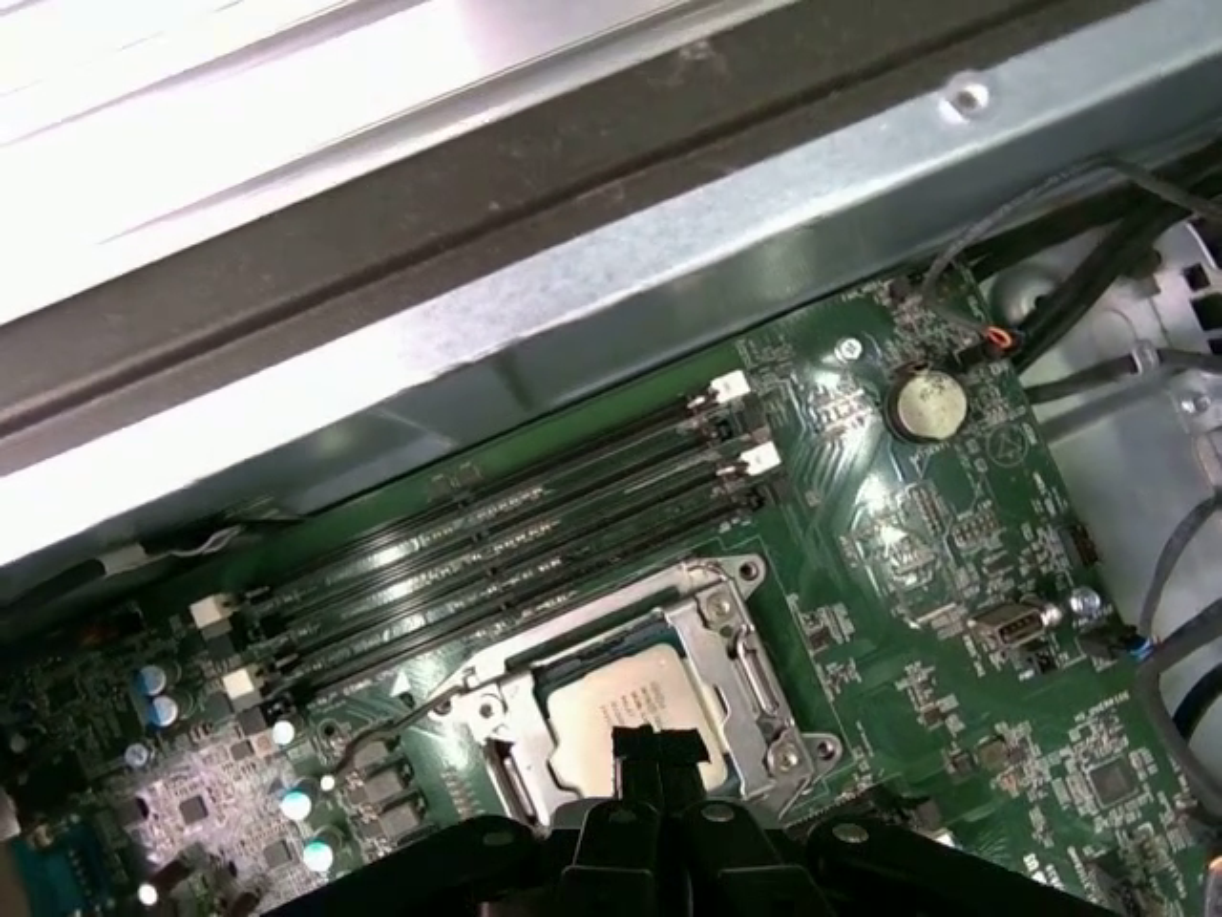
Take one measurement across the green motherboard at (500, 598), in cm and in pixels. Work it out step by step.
Real size ≈ 27.7 cm
Endpoints: (134, 599), (1104, 597)
Apparent size = √((1104 - 134)² + (599 - 597)²) = 970 px
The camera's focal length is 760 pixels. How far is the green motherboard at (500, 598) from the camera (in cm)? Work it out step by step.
Depth = focal length × real size / apparent size = 760 × 27.7 / 970 = 21.7 cm
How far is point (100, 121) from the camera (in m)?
0.235
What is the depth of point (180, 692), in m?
0.207
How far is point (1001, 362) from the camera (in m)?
0.220
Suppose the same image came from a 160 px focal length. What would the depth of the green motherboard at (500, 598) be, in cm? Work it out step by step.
Depth = focal length × real size / apparent size = 160 × 27.7 / 970 = 4.6 cm
